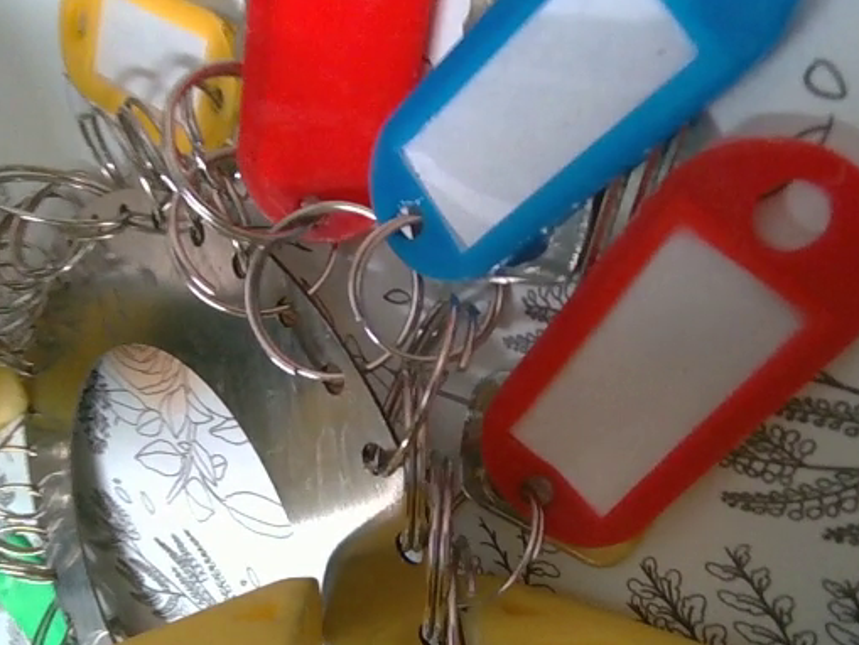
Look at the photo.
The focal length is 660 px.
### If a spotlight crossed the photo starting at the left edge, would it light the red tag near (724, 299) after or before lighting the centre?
after

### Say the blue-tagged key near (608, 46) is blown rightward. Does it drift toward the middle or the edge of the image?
the edge

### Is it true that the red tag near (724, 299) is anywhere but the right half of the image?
no

